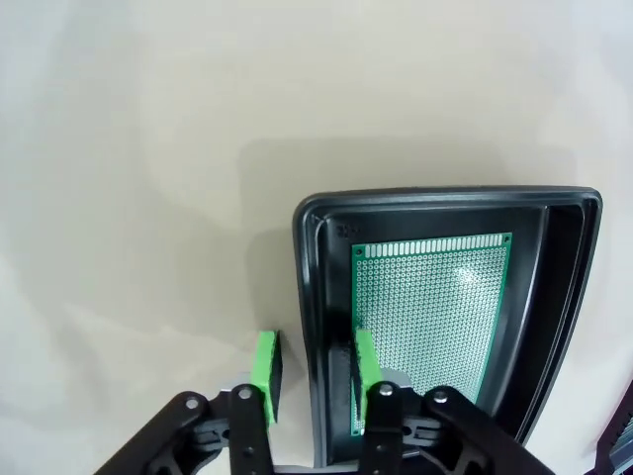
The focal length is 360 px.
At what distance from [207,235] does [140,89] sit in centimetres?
6.5

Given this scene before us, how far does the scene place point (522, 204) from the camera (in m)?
0.121

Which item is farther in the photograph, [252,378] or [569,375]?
[569,375]

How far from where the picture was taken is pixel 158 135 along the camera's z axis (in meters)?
0.125

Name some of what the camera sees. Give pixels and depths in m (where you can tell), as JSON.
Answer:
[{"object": "beige tabletop", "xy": [149, 148], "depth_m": 0.127}, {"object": "shallow black plastic tray", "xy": [450, 212]}, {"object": "perforated green rectangular board", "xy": [430, 308], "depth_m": 0.163}]

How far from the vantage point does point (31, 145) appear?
0.386ft

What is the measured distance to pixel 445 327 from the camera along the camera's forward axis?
0.169 meters

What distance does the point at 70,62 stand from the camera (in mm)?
109

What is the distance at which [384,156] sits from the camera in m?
0.138

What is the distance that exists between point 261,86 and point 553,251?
0.510 ft

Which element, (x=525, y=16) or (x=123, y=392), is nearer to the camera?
(x=525, y=16)

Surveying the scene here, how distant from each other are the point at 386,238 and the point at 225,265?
6.9cm

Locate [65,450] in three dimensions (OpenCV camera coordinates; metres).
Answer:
(-0.186, 0.154, 0.183)

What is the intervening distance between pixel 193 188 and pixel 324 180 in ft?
0.172

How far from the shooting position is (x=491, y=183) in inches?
5.77

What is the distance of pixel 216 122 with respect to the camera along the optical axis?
0.127 m

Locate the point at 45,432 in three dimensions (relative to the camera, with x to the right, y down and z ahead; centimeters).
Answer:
(-19.6, 13.8, 17.5)

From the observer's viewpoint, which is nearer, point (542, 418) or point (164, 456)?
point (164, 456)
